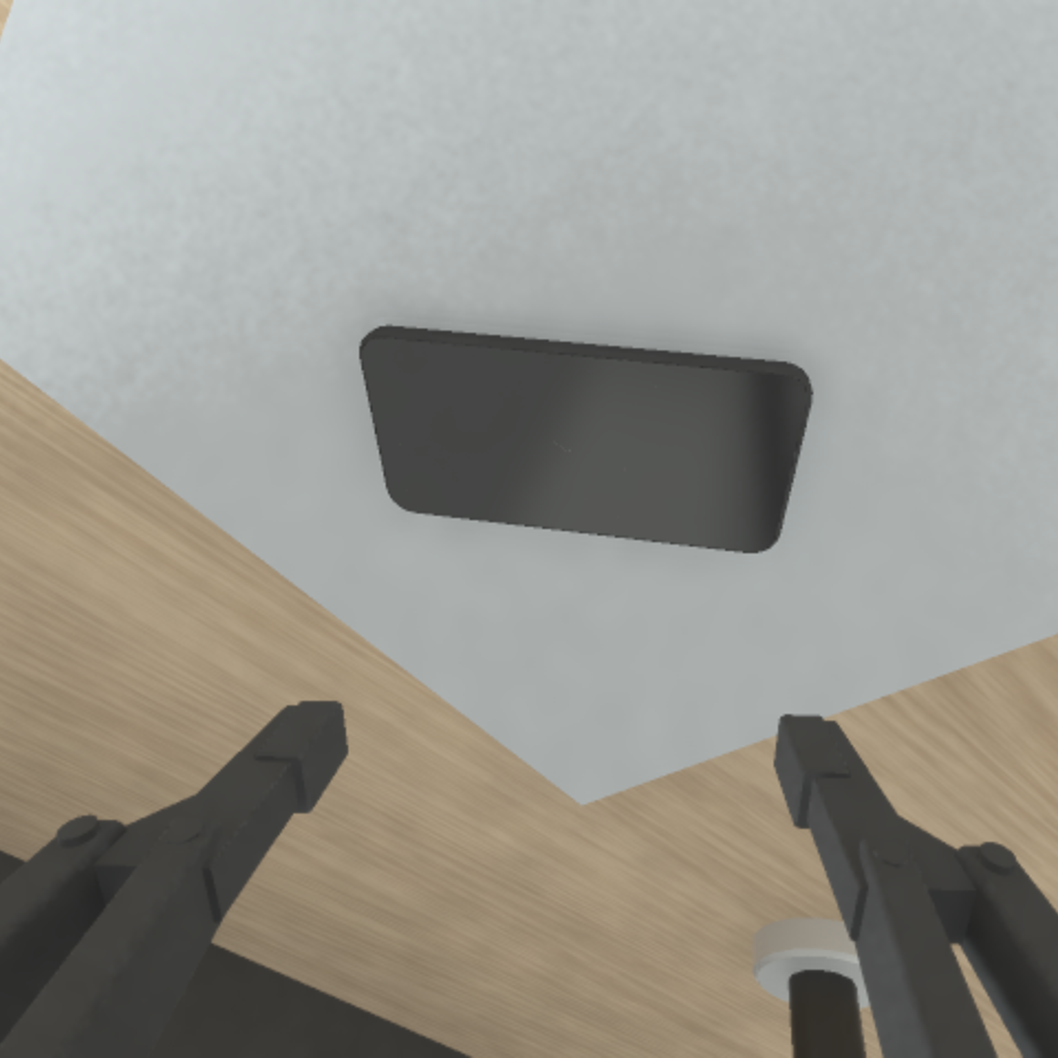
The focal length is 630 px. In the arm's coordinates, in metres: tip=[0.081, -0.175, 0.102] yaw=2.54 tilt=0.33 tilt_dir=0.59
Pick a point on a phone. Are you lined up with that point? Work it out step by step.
Phone: pixel (587, 435)
Where the gripper would land: (636, 446)
Gap right in the image: about -0.018 m
Gap up in the image: about 0.003 m
Image right, in the arm's axes = (cos(yaw), sin(yaw)) = (cos(2.54), sin(2.54)) = (-0.824, 0.566)
Image up, in the arm's axes = (-sin(yaw), cos(yaw)) = (-0.566, -0.824)
Move = gap right * image right + gap up * image up = -0.018 * (-0.824, 0.566) + 0.003 * (-0.566, -0.824) = (0.013, -0.013) m
New position = tip + move = (0.081, -0.175) + (0.013, -0.013) = (0.094, -0.188) m
Distance to move = sqrt(0.013^2 + (-0.013)^2) = 0.018 m
Lined up (within 0.02 m)? 0.018 < 0.02, so yes
